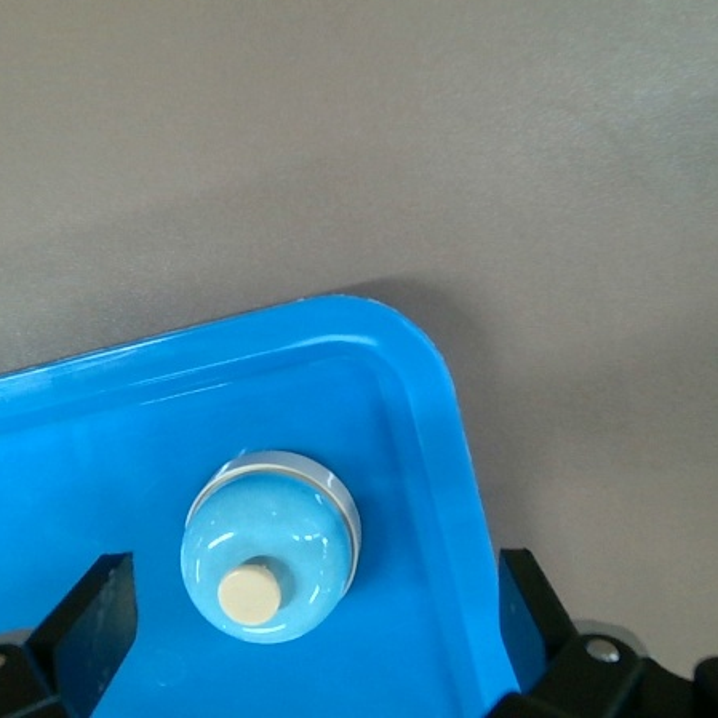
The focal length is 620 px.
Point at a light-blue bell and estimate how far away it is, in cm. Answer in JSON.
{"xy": [269, 539], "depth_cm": 19.7}
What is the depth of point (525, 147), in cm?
20.4
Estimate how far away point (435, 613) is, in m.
0.23
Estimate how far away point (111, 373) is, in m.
0.20
